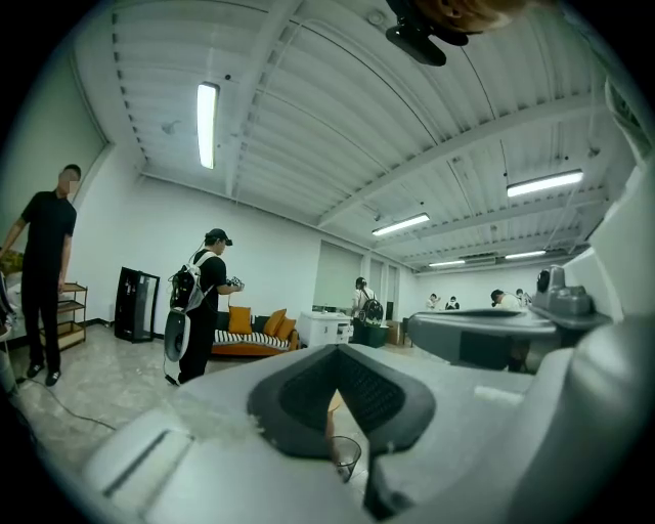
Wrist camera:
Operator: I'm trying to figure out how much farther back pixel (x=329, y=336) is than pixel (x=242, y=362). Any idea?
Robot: Roughly 3.4 ft farther from the camera.
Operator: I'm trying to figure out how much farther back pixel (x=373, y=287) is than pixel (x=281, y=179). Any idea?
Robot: Roughly 8.0 ft farther from the camera.
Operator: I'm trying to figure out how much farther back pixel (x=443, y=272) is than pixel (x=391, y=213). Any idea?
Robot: Roughly 6.2 ft farther from the camera.
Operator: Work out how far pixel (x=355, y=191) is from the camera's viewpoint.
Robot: It's 7.7 ft away.
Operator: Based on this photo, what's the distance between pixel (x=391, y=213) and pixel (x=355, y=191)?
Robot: 3.0 ft or so.
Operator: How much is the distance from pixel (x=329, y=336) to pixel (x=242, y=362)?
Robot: 5.3 ft or so.
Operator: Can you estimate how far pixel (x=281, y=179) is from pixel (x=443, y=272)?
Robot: Looks like 17.9 ft.
